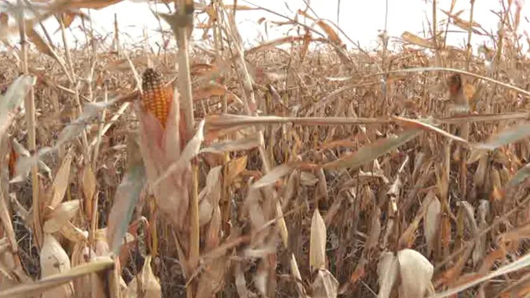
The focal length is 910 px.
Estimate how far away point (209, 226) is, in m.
1.753
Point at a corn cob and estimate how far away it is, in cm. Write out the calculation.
Location: (155, 95)
Edge pixels: (148, 68), (164, 128)
Span in the image = sqrt((164 - 148)**2 + (128 - 68)**2) = 62 px
Real span ~ 9.5 cm
Distance from the camera = focal length * real span / span in the image = 910 * 9.5 / 62 = 139.4 cm
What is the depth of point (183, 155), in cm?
137.1
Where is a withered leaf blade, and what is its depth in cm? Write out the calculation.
Location: (372, 150)
Edge pixels: (324, 168), (420, 130)
Span in the image = sqrt((420 - 324)**2 + (168 - 130)**2) = 103 px
Real span ~ 15.7 cm
Distance from the camera = focal length * real span / span in the image = 910 * 15.7 / 103 = 138.7 cm
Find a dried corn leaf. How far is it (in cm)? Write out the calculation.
Location: (126, 199)
Edge pixels: (112, 251), (135, 141)
Span in the image = sqrt((135 - 112)**2 + (251 - 141)**2) = 112 px
Real span ~ 17.6 cm
Distance from the camera = focal length * real span / span in the image = 910 * 17.6 / 112 = 143.0 cm
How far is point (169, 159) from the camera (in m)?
1.390
